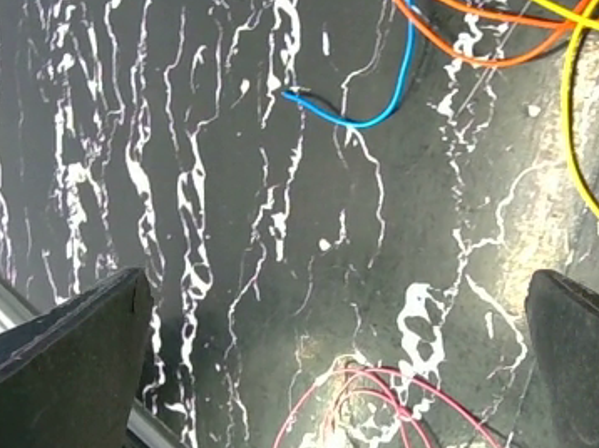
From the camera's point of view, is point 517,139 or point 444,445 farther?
point 444,445

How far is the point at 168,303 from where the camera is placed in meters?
0.432

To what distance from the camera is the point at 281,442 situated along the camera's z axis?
38.1 cm

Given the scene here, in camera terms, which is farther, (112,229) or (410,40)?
(112,229)

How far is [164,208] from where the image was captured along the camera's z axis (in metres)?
0.409

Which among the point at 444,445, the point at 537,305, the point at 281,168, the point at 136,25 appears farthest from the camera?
the point at 136,25

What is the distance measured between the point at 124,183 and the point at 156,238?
0.044m

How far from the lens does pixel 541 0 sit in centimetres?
20.2

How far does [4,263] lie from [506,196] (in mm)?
506

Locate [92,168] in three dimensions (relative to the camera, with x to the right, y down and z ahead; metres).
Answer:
(-0.141, -0.039, 0.459)

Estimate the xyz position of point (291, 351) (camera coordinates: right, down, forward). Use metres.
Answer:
(-0.004, 0.068, 0.355)

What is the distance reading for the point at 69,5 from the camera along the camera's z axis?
434 mm

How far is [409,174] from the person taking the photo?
0.275 m

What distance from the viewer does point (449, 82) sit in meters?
0.251

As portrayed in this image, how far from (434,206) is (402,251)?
0.092ft

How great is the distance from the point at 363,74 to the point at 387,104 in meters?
0.017

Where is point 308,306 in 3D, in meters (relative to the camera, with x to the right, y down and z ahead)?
(0.005, 0.042, 0.338)

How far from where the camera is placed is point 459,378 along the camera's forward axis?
0.924 feet

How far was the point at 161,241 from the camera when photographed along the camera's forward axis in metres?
0.420

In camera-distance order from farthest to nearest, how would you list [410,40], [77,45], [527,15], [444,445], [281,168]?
[77,45] → [281,168] → [444,445] → [410,40] → [527,15]

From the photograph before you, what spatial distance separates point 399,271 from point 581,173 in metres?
0.096

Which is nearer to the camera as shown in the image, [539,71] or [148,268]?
[539,71]

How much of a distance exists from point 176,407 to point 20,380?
1.245ft
